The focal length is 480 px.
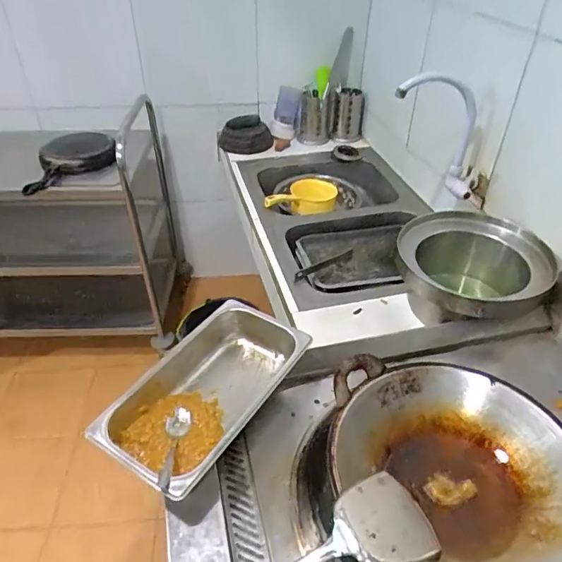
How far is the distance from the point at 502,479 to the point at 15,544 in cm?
128.4

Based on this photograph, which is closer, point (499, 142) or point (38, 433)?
point (499, 142)

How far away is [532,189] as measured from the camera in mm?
1135

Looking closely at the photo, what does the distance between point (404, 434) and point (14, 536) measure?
1.184 m

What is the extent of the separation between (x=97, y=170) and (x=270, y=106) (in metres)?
0.744

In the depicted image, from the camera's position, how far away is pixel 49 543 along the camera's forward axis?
1.305 metres

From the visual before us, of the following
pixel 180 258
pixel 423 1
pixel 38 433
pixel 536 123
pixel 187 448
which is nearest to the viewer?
pixel 187 448

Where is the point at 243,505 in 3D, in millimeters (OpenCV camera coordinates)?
(-53, 318, 680)

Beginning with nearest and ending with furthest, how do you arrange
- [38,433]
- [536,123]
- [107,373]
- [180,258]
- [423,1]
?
[536,123] → [423,1] → [38,433] → [107,373] → [180,258]

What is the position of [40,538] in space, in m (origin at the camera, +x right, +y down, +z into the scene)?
(-0.658, 0.704, 1.313)

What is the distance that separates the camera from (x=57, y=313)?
1.708 m

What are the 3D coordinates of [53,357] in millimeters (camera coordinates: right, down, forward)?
(-883, 297, 1860)

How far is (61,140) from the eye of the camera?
4.999ft

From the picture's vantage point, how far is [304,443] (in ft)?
2.523

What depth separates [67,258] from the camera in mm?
1807

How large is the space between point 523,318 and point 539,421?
0.939 feet

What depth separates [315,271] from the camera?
119.5 cm

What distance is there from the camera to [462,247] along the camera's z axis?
1.039m

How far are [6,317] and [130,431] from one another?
4.060ft

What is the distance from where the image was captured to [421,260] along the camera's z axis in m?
1.071

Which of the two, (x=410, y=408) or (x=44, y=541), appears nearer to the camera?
(x=410, y=408)

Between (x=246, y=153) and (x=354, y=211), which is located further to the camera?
(x=246, y=153)

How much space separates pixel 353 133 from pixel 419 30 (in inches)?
19.22
